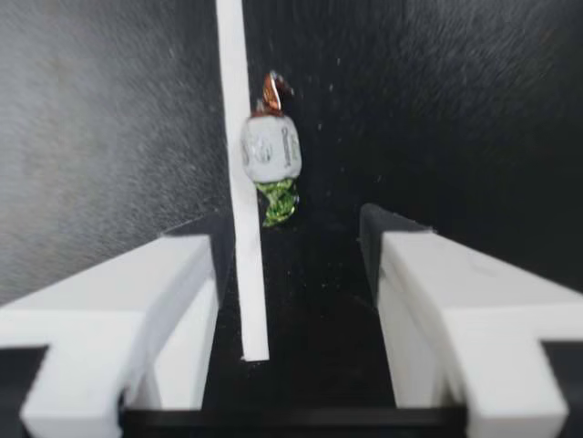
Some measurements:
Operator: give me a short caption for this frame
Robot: Open gripper over a dark surface
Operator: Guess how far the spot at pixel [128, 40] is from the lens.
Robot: 0.204 meters
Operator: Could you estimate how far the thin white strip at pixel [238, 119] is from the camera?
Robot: 0.200 meters
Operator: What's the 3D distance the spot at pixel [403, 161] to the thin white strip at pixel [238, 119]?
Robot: 0.059 meters
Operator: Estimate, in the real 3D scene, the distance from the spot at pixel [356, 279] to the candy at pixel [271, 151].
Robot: 0.054 meters
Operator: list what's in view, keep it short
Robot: wrapped candy, white strip, dark surface, two gripper fingers
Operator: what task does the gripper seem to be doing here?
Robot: picking up a small wrapped item
